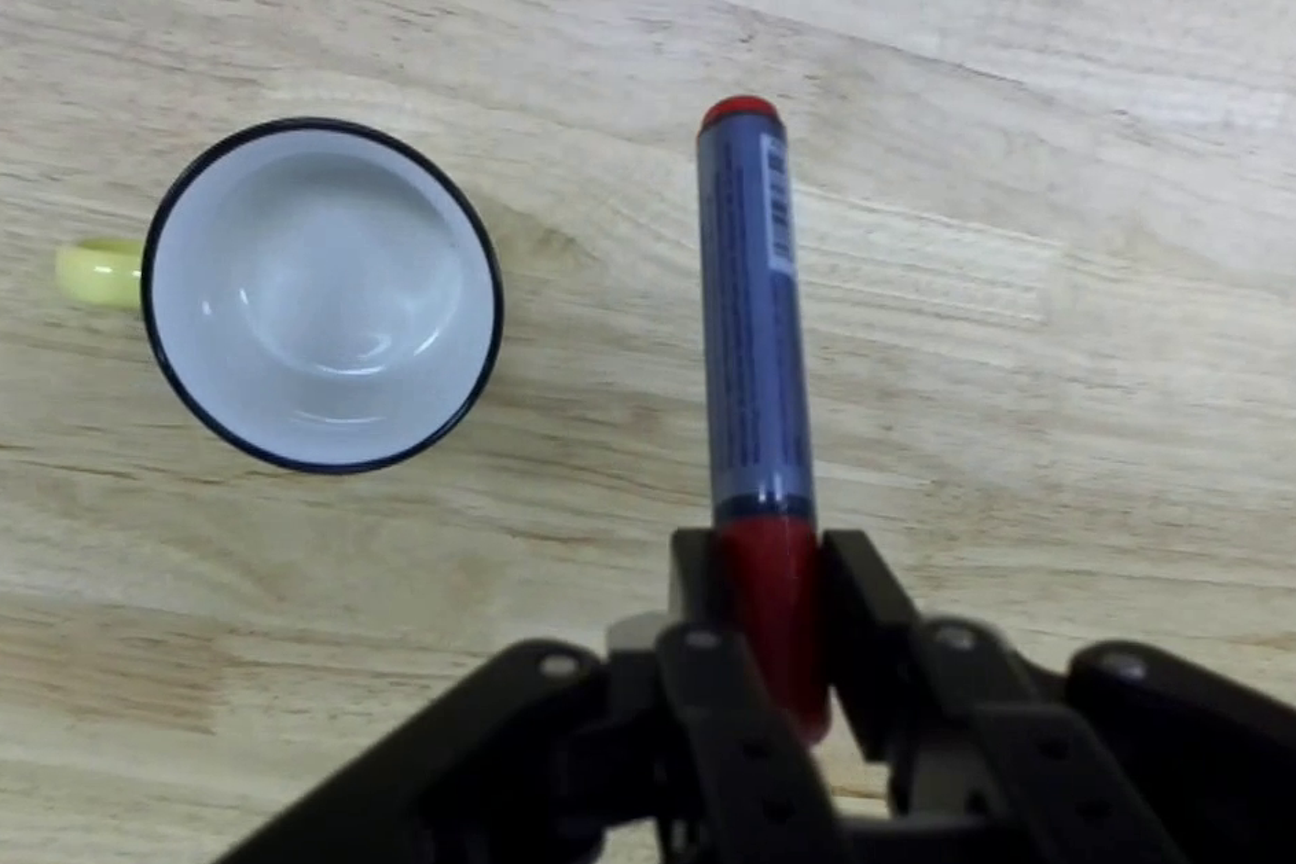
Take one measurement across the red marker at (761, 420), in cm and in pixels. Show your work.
Physical size ≈ 1.7 cm
Endpoints: (708, 424), (806, 418)
Size in the image = √((806 − 708)² + (424 − 418)²) = 98 px
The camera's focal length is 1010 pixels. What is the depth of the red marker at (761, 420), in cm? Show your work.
Depth = focal length × physical size / size in the image = 1010 × 1.7 / 98 = 17.5 cm
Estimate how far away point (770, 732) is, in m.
0.101
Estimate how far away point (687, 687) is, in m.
0.117
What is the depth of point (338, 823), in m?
0.094
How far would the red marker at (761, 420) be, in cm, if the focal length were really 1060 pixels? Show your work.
Depth = focal length × physical size / size in the image = 1060 × 1.7 / 98 = 18.4 cm
